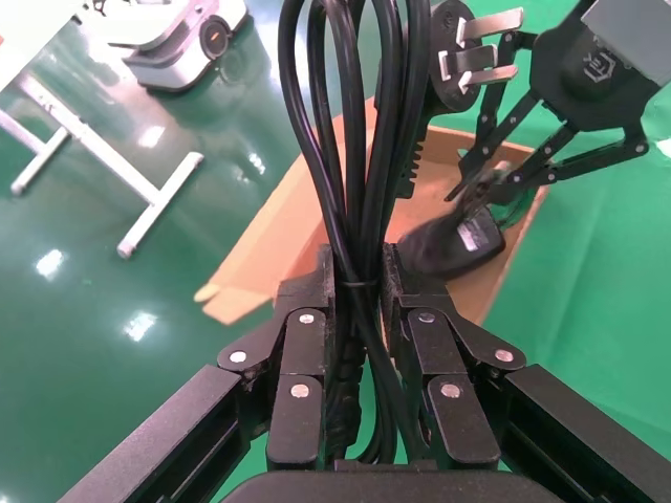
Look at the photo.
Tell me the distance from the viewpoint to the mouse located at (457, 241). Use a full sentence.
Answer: The camera sees the mouse located at (457, 241) at a depth of 0.424 m.
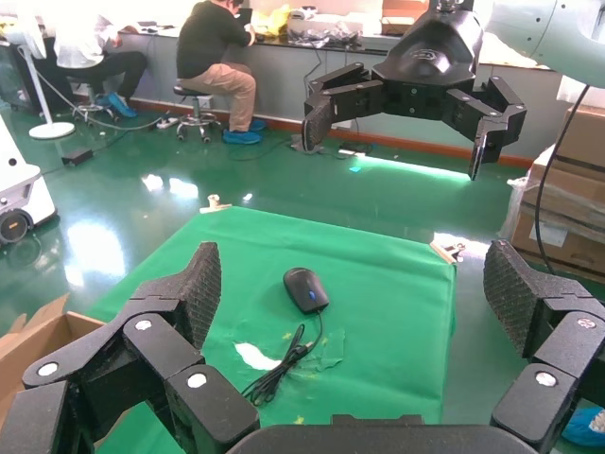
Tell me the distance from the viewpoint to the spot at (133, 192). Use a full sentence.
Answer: The camera sees the spot at (133, 192) at a depth of 2.759 m.
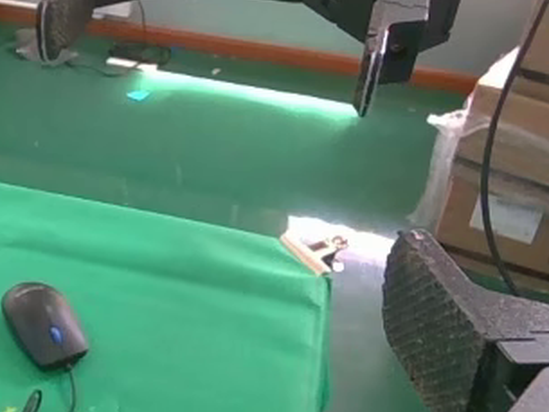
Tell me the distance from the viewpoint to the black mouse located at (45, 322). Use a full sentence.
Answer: The camera sees the black mouse located at (45, 322) at a depth of 0.701 m.
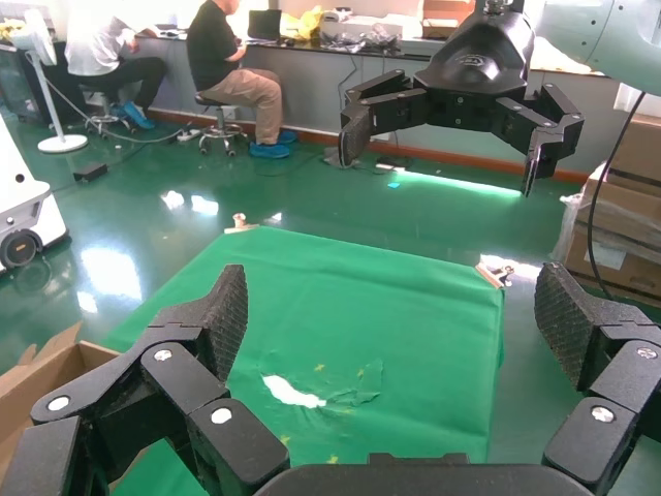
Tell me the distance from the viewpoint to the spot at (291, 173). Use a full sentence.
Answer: The camera sees the spot at (291, 173) at a depth of 3.215 m.
